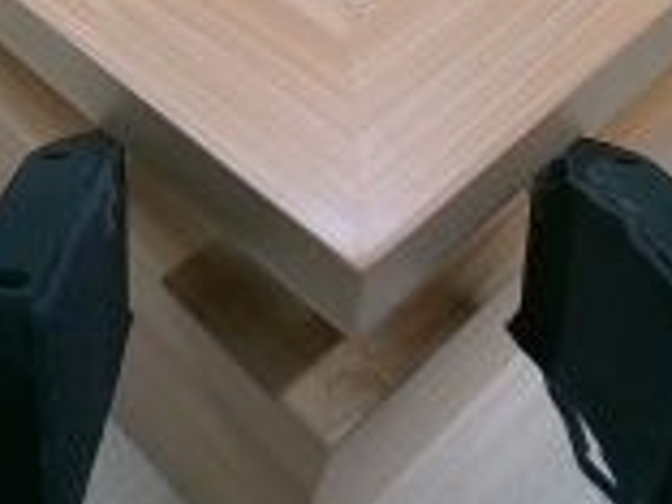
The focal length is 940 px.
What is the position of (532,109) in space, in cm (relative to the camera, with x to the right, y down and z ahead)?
(1.8, -1.3, 8.6)

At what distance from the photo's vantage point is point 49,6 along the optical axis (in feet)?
0.29

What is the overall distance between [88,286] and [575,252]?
4.4 cm

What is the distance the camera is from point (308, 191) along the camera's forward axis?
0.08 metres

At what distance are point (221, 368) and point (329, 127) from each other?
30mm

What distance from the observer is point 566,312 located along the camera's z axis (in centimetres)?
9.1

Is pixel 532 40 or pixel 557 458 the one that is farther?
pixel 557 458

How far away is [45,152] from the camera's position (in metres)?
0.09

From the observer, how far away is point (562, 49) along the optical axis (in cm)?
8.9

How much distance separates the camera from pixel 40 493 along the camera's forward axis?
73mm

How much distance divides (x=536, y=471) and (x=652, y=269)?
115 millimetres

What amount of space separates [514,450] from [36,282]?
5.26 inches

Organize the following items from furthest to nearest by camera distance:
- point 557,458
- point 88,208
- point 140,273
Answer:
1. point 557,458
2. point 140,273
3. point 88,208

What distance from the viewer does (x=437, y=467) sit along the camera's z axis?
0.18 meters

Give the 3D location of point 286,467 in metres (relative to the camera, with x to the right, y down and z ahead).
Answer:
(-0.006, 0.023, 0.103)

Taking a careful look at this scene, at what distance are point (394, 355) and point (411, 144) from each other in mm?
25

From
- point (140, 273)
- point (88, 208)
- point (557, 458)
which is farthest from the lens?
point (557, 458)

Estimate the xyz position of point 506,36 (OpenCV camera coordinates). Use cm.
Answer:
(1.6, -2.1, 9.0)

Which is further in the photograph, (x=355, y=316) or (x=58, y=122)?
(x=58, y=122)

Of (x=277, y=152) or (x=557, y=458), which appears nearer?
(x=277, y=152)

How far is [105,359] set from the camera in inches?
3.43

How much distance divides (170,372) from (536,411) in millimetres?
93

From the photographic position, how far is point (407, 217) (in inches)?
3.11
